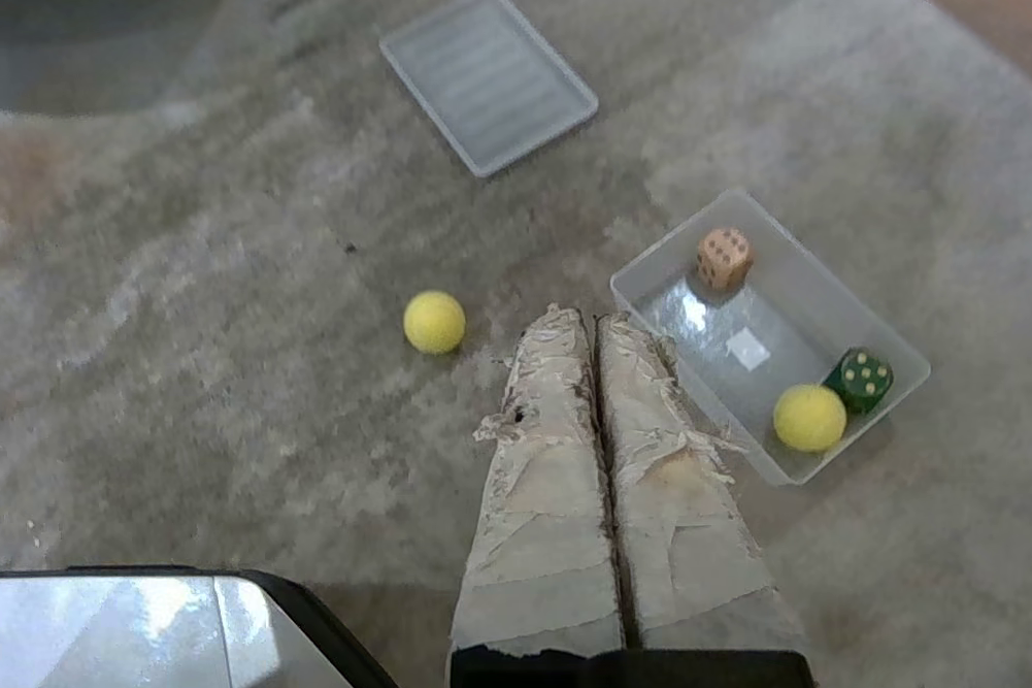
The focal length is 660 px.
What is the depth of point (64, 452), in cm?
74.0
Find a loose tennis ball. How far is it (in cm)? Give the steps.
Pixel: (433, 322)
Opposite edges: (403, 318), (465, 326)
Apparent size = √((465 − 403)² + (326 − 318)²) = 63 px
True size ≈ 6.5 cm
Depth = focal length × true size / apparent size = 660 × 6.5 / 63 = 68.1 cm
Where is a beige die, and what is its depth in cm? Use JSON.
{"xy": [724, 256], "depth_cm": 69.4}
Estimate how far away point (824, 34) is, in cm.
85.0
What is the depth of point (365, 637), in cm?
64.6
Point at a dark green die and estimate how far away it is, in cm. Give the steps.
Pixel: (858, 378)
Opposite edges: (843, 404), (878, 356)
Apparent size = √((878 − 843)² + (404 − 356)²) = 59 px
True size ≈ 5.7 cm
Depth = focal length × true size / apparent size = 660 × 5.7 / 59 = 63.8 cm
